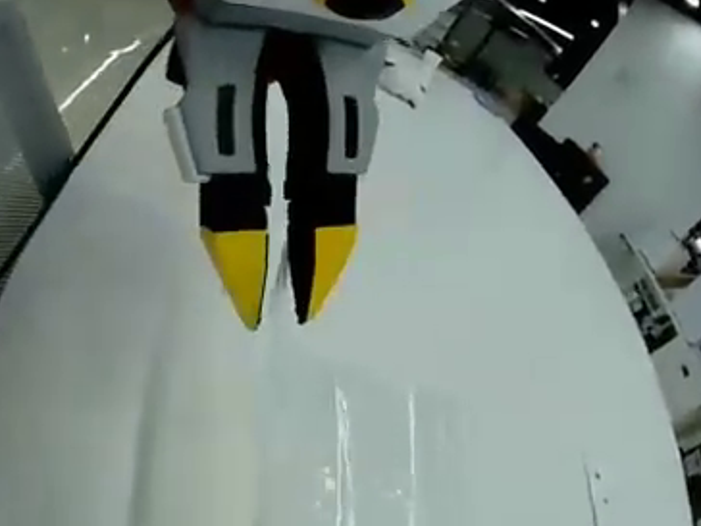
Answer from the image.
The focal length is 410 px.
| more distant of pixel (70, 309) / pixel (470, 184) | pixel (470, 184) |
| lens-to-pixel (413, 519) distance | 23 cm |
| pixel (596, 288) depth | 81 cm |
| pixel (222, 494) compared to pixel (133, 207), nearer | pixel (222, 494) |
| pixel (596, 288) to pixel (133, 207) dist | 91 cm |
| distance camera to pixel (116, 311) | 22 cm |
